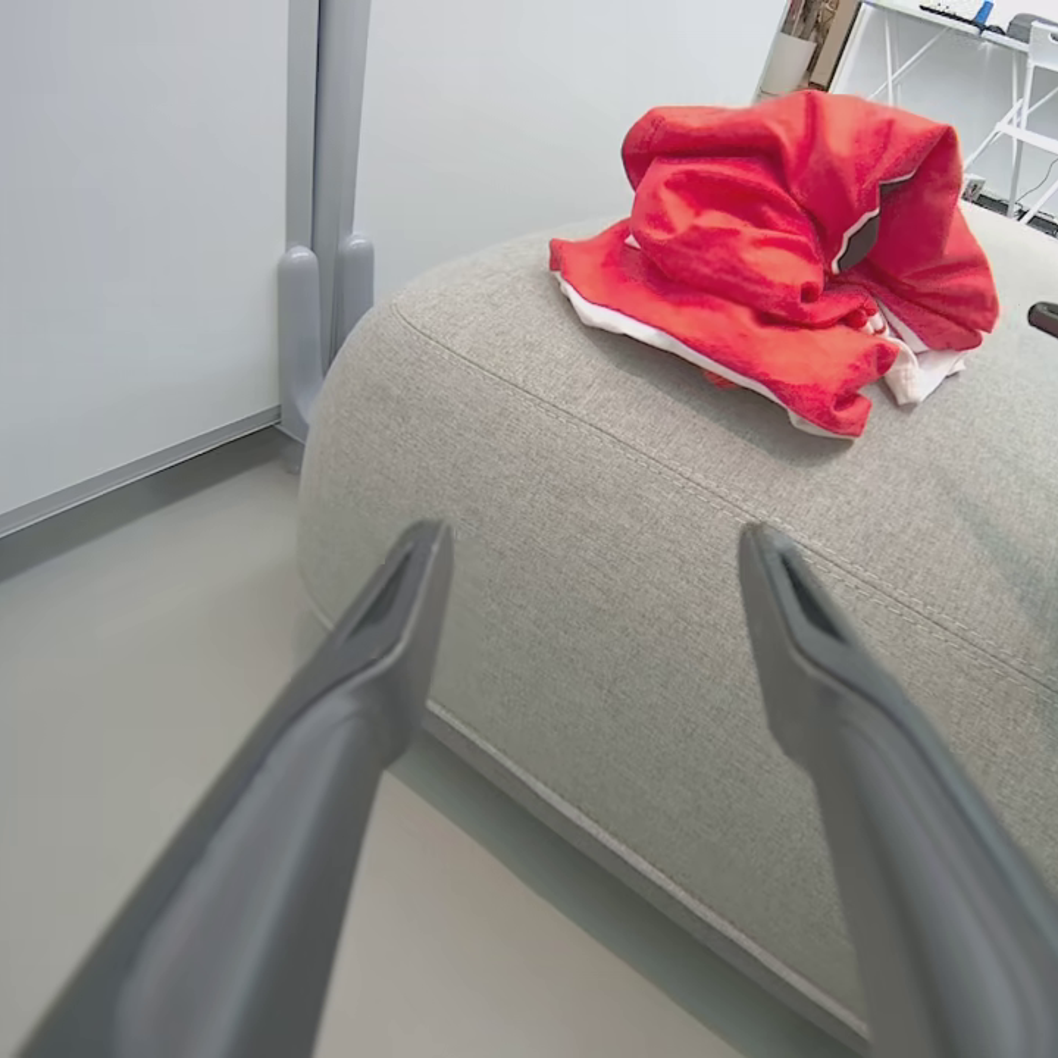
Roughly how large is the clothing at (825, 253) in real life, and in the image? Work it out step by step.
Actual size ≈ 21.8 cm
Opposite edges: (623, 154), (985, 331)
Size in the image = √((985 − 623)² + (331 − 154)²) = 403 px
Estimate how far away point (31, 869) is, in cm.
41.1
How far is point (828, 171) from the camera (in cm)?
31.9
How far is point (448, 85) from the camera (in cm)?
67.4
